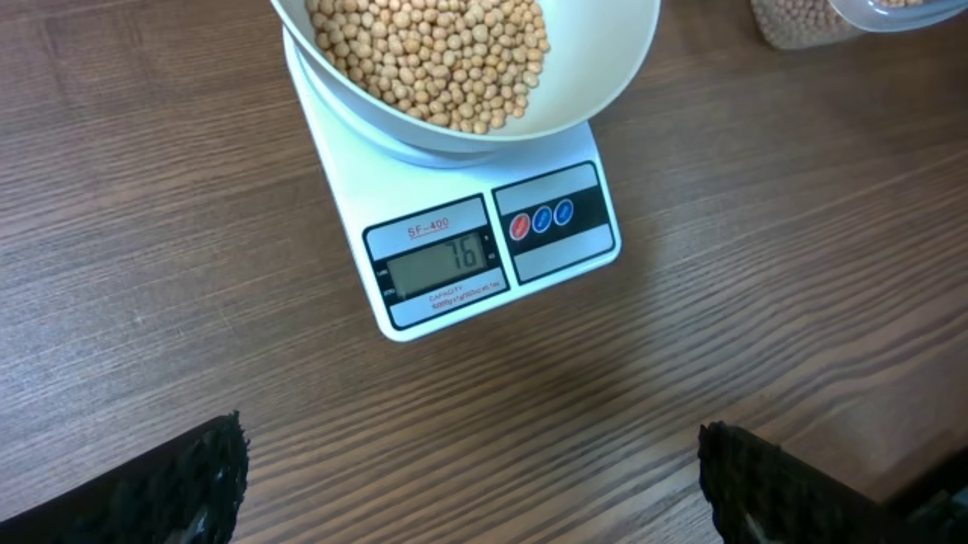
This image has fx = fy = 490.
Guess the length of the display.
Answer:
Approximately 50 millimetres
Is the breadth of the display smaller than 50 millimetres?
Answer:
Yes
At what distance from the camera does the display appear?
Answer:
Approximately 256 millimetres
